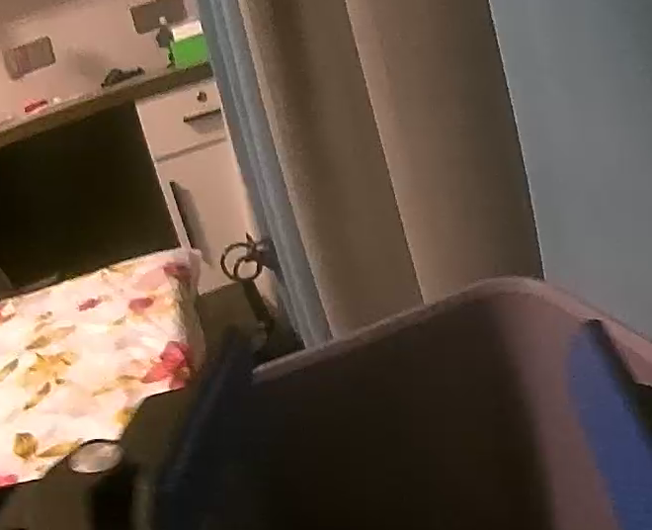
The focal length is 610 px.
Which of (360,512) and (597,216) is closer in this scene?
(597,216)

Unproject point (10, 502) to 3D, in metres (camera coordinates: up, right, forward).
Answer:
(-0.034, -0.044, 0.072)

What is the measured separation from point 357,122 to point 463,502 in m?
0.283

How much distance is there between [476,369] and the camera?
1.214ft

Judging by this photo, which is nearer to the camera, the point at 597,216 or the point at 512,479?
the point at 597,216

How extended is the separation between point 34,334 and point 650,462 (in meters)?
0.600

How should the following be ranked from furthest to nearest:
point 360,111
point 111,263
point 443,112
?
point 111,263 → point 360,111 → point 443,112

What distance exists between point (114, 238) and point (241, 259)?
18.17 inches

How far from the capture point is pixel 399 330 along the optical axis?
0.352m

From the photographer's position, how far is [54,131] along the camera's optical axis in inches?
59.12

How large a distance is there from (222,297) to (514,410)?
1099 mm

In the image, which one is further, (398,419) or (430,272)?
(430,272)

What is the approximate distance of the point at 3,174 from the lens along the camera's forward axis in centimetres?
156.7

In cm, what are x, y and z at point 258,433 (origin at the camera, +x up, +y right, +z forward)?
(-9.6, -4.0, 33.7)

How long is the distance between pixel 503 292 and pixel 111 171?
1372 millimetres

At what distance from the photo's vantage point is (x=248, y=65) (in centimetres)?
54.9

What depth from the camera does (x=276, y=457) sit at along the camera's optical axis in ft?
1.123

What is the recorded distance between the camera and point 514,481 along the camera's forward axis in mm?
401

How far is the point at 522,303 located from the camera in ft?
1.137

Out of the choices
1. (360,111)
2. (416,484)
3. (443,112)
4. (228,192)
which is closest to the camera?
(443,112)

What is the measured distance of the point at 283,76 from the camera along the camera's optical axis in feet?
1.441

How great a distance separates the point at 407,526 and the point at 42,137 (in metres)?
1.503

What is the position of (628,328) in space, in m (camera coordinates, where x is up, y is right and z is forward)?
(-0.035, 0.150, 0.279)
